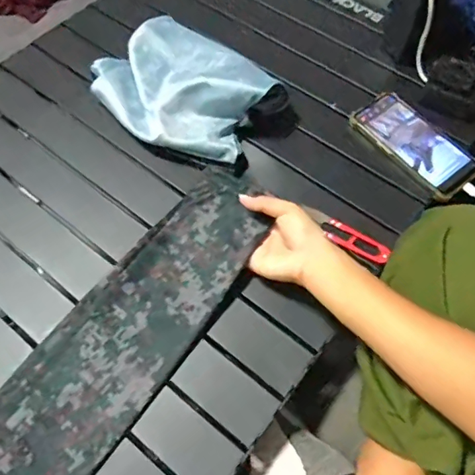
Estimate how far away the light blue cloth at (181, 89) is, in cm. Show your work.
Opposite edges: (128, 41), (293, 129)
Actual size ~ 24.2 cm
Apparent size = sqrt((293 - 128)**2 + (129 - 41)**2) = 187 px
Focal length ~ 470 px
Depth = focal length * actual size / apparent size = 470 * 24.2 / 187 = 60.8 cm
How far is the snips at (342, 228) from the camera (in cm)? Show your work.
Opposite edges: (301, 206), (390, 254)
Actual size ~ 11.7 cm
Apparent size = sqrt((390 - 301)**2 + (254 - 206)**2) = 101 px
Depth = focal length * actual size / apparent size = 470 * 11.7 / 101 = 54.4 cm
